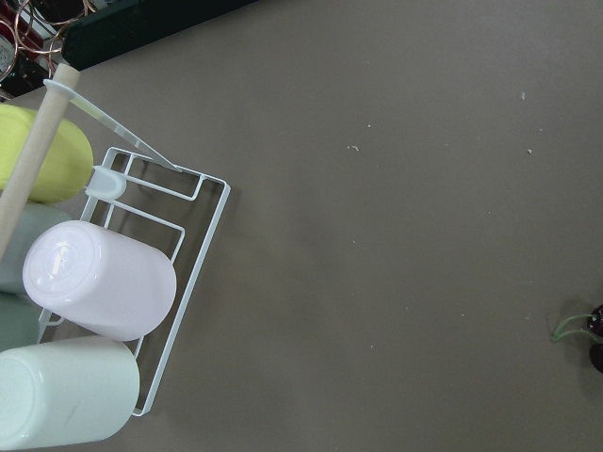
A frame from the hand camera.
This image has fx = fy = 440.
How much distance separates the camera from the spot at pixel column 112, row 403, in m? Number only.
0.298

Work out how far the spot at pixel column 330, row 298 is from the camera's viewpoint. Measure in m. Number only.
0.401

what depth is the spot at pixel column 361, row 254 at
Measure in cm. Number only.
40.5

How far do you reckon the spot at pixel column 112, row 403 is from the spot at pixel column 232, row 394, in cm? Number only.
12.2

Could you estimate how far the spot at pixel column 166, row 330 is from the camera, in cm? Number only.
41.2

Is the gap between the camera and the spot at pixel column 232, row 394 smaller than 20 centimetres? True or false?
False

